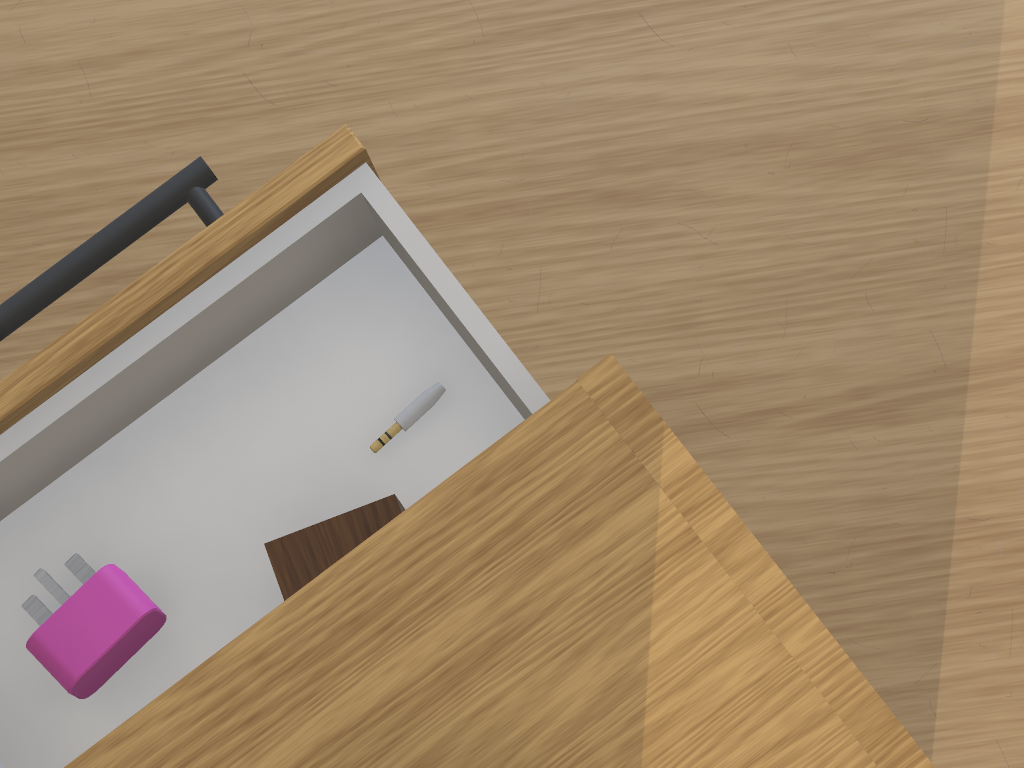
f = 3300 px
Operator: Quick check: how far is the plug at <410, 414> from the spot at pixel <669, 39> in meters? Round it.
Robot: 0.4 m
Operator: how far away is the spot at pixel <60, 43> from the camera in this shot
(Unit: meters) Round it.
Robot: 1.6 m
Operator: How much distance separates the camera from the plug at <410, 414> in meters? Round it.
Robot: 1.2 m
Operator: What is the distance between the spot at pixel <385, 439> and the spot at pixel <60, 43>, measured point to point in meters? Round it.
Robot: 0.5 m
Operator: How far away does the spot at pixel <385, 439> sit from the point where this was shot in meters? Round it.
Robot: 1.2 m
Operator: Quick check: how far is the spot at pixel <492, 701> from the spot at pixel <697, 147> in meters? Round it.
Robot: 0.5 m
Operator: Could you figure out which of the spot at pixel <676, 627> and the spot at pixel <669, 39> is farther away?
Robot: the spot at pixel <669, 39>
